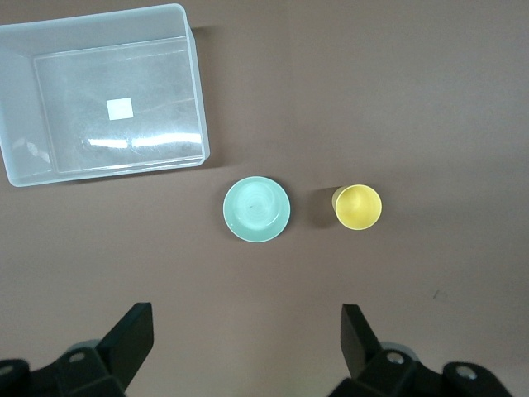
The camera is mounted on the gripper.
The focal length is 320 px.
is the mint-green bowl seen at x=256, y=202 too wide for a gripper opening of 6.4 inches? Return a boolean.
false
Direction check: does moving the yellow cup seen at x=357, y=204 to the mint-green bowl seen at x=256, y=202 mean going left or right in the image?
left
